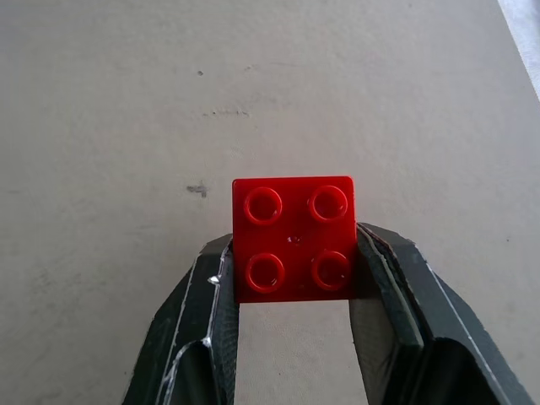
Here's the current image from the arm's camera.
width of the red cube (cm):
3.0
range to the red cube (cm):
8.2
